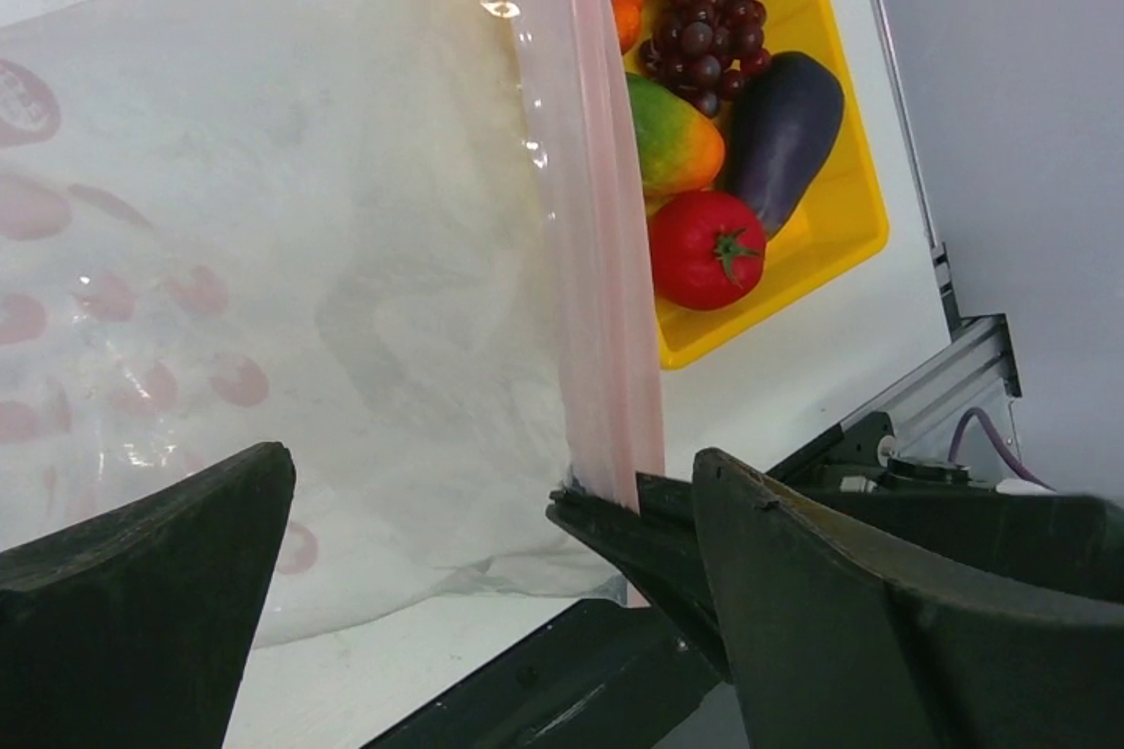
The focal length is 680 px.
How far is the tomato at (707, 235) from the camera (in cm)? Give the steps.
Actual span ≈ 7.5 cm
Opposite edges: (707, 191), (707, 309)
Span in the image = 309 - 191 = 118 px
Distance = focal length · actual span / span in the image = 680 · 7.5 / 118 = 43.2 cm
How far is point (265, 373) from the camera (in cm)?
37.1
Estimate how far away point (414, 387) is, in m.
0.411
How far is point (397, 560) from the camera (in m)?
0.408
